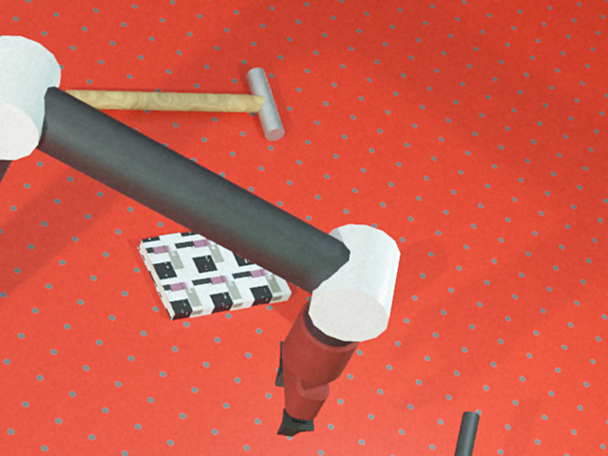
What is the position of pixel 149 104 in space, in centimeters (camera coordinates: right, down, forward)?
(-20.9, -16.6, 260.7)

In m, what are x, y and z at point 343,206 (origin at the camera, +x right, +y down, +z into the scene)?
(0.054, -0.029, 2.646)

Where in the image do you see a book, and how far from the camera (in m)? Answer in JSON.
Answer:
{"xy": [206, 276], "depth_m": 2.463}

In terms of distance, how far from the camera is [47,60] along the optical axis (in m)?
1.83

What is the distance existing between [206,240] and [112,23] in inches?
15.43

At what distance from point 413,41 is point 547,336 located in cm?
53.5

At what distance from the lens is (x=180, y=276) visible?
244.8cm

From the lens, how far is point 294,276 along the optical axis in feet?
6.27

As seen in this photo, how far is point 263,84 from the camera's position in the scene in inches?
106.21

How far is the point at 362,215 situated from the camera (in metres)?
2.65

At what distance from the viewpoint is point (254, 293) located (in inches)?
97.43

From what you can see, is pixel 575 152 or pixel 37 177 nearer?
pixel 37 177

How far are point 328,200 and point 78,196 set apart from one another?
35.8 cm

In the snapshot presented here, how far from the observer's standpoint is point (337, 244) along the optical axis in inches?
75.67

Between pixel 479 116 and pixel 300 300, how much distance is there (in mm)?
502

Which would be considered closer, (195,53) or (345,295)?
(345,295)

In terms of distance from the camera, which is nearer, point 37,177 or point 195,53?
point 37,177

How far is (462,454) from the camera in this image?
7.570ft
